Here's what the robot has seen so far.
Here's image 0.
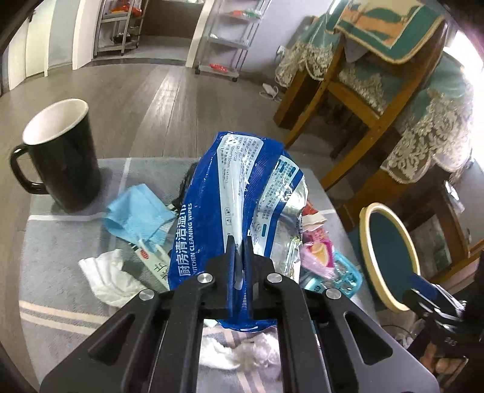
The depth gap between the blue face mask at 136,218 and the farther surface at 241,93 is ninety-seven centimetres.
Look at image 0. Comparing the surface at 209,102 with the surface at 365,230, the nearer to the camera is the surface at 365,230.
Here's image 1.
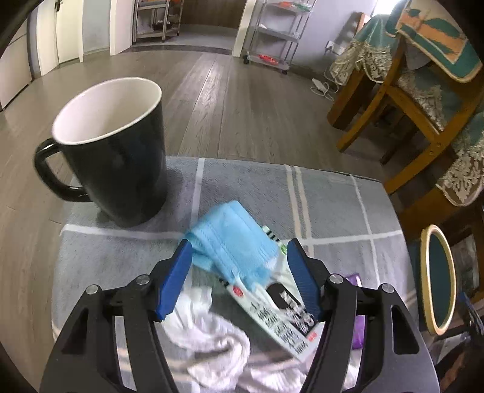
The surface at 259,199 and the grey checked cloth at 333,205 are eleven centimetres apart.
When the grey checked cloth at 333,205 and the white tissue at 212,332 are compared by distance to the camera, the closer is the white tissue.
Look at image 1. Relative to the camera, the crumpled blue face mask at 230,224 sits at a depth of fifteen centimetres.
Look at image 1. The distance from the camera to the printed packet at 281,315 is thirteen centimetres.
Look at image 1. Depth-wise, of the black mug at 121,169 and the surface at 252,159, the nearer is the black mug at 121,169.
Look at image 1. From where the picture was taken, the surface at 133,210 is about fourteen centimetres away.
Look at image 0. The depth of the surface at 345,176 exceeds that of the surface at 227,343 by seventy-eight centimetres.
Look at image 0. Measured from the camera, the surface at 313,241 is twenty centimetres away.
